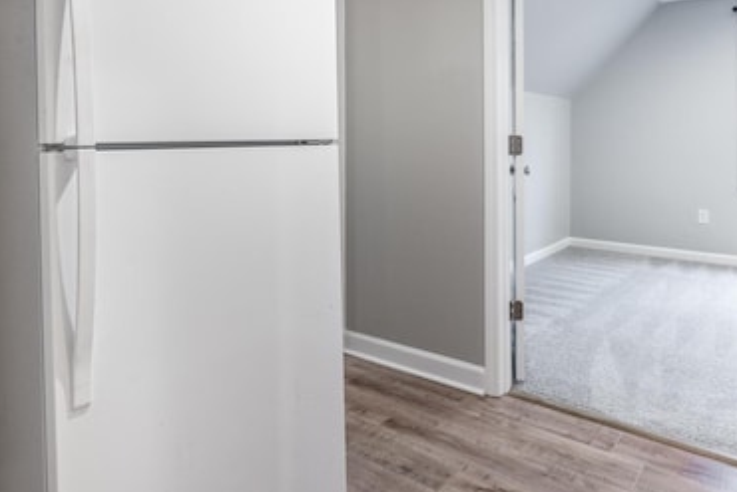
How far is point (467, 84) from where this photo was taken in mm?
2767

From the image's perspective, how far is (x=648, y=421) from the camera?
258 centimetres

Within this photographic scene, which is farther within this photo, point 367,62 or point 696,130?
point 696,130

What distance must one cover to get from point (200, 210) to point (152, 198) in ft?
0.41

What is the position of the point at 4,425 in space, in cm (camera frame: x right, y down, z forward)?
(-77, 38, 127)

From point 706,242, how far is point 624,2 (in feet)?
7.78

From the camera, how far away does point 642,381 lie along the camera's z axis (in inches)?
118

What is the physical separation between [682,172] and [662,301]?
80.8 inches

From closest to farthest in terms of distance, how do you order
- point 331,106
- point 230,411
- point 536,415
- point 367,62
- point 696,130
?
point 230,411 < point 331,106 < point 536,415 < point 367,62 < point 696,130

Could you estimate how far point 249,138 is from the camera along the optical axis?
4.65 feet

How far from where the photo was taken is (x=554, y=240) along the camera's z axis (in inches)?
251

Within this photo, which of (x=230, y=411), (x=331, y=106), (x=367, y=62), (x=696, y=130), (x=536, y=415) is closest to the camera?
(x=230, y=411)

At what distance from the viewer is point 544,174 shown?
240 inches

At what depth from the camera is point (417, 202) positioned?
9.88ft

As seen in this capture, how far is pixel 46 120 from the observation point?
1.06m

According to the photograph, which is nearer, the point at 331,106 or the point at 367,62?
the point at 331,106

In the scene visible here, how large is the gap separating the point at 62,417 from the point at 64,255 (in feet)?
0.97

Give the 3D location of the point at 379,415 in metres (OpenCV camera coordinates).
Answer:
(0.04, 0.73, 2.64)

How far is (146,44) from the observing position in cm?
117

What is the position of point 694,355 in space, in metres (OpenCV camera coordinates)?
(1.76, 0.59, 3.37)

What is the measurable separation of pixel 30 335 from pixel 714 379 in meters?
3.03

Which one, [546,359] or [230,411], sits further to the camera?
[546,359]

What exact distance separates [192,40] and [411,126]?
184 centimetres
